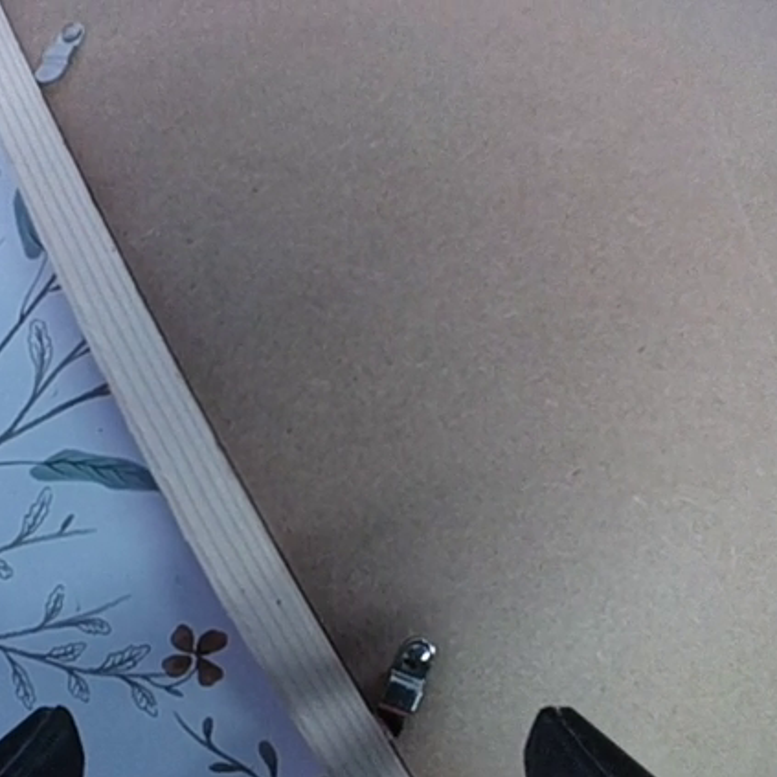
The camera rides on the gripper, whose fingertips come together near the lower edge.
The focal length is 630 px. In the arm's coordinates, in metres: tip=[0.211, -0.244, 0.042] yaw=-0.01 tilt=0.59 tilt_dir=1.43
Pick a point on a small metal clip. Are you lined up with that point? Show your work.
Small metal clip: pixel (401, 704)
Spot straight below the gripper: (293, 701)
Gap right in the picture ≈ 0.023 m
Gap up in the picture ≈ -0.003 m
Picture right, in the arm's axes = (cos(yaw), sin(yaw)) = (cos(-0.01), sin(-0.01)) = (1.000, -0.010)
Picture up, in the arm's axes = (-sin(yaw), cos(yaw)) = (0.010, 1.000)
Move = gap right × picture right + gap up × picture up = 0.023 × (1.000, -0.010) + (-0.003) × (0.010, 1.000) = (0.023, -0.003) m
Goal = tip + move = (0.211, -0.244) + (0.023, -0.003) = (0.234, -0.247) m
Length of the move = √(0.023² + (-0.003)²) = 0.023 m
Lined up (within 0.02 m)? 0.023 ≥ 0.02, so no
